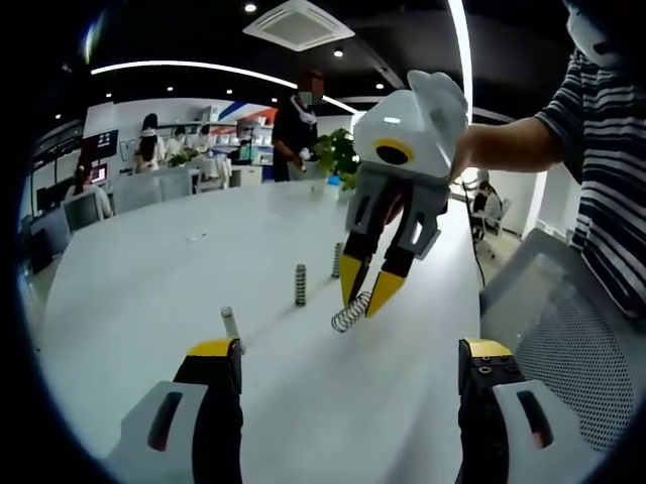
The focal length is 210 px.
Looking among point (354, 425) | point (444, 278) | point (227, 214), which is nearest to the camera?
point (354, 425)

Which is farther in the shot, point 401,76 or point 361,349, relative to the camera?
point 401,76

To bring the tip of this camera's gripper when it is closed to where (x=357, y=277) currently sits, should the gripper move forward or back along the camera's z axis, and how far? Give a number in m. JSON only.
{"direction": "forward", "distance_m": 0.069}

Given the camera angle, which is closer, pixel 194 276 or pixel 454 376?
pixel 454 376

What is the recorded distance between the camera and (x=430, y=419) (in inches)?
5.37

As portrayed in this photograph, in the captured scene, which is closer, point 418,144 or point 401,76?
point 418,144

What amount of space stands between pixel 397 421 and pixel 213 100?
5.68 m

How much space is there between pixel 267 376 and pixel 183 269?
26.9 centimetres

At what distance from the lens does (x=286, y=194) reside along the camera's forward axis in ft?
3.33

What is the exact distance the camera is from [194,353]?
7.6 centimetres

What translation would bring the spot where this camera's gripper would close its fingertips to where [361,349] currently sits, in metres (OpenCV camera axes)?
(0.020, 0.054, 0.105)

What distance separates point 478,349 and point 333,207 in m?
0.79

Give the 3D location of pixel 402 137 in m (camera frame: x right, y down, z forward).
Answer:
(0.037, -0.067, 0.113)

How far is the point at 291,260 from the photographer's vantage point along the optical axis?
393 millimetres

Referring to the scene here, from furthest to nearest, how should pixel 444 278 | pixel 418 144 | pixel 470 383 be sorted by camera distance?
1. pixel 444 278
2. pixel 418 144
3. pixel 470 383

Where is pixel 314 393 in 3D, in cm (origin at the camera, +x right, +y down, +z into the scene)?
(-2.5, 13.3, 16.2)

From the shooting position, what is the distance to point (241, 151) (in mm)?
3397

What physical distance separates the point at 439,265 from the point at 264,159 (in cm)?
475.5

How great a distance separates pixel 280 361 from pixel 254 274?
7.04 inches

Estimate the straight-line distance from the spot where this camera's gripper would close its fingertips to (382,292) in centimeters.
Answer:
7.1

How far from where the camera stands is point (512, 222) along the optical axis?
3536 mm

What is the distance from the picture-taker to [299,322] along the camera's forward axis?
25.0 cm

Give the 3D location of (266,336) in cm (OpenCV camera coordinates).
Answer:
(-8.5, 10.0, 22.0)

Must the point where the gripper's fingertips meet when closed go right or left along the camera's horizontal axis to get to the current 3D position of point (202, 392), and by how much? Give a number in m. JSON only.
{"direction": "left", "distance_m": 0.056}

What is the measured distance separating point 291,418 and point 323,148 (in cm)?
96.0

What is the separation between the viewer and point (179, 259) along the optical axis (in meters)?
0.34

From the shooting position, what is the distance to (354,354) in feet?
0.70
